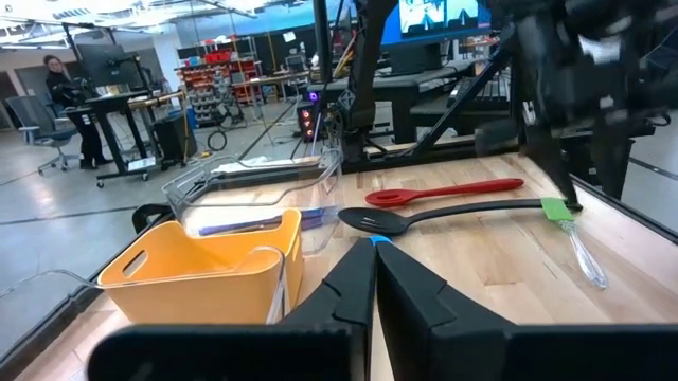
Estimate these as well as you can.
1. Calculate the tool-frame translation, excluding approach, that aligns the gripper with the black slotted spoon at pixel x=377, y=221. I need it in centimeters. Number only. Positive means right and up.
[+4.1, -15.8]
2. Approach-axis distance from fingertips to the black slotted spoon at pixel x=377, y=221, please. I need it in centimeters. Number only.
36.4
